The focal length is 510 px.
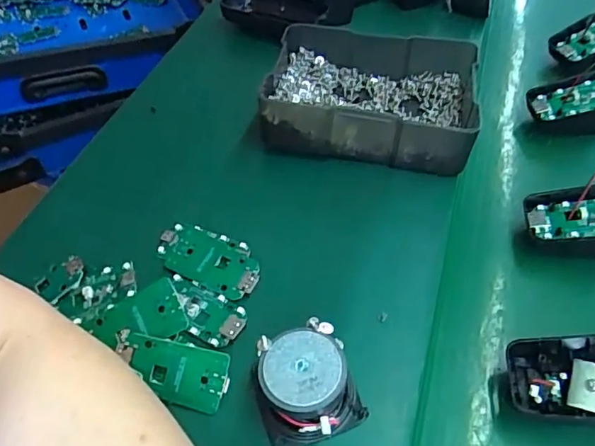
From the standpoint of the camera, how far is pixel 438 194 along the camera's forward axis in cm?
37.2

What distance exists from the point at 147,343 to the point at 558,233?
0.867 feet

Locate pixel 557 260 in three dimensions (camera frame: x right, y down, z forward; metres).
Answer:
(0.181, 0.026, 0.351)

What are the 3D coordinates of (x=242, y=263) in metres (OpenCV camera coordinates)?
(-0.035, 0.026, 0.329)

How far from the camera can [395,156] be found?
0.379 meters

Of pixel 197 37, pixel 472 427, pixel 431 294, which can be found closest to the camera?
pixel 472 427

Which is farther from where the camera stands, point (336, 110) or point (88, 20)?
point (88, 20)

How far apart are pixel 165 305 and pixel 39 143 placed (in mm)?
486

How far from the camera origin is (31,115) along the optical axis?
2.433ft

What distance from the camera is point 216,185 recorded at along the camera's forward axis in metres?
0.437

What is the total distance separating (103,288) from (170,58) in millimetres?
283

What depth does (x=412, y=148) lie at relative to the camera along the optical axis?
0.368 meters

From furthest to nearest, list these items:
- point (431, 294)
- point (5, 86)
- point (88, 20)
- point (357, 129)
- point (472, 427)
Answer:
point (88, 20), point (5, 86), point (357, 129), point (431, 294), point (472, 427)

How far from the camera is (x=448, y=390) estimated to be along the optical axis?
0.289m

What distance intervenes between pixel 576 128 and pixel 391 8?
244 millimetres

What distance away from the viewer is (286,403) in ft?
0.807

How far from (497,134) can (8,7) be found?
865mm

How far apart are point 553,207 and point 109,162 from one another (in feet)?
1.156

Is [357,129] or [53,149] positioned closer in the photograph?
[357,129]

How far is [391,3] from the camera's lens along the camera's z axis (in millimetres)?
554

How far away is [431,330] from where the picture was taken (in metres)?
0.314

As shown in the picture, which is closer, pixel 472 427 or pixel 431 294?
pixel 472 427

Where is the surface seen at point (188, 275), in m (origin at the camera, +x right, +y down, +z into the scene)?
(-0.070, 0.034, 0.332)
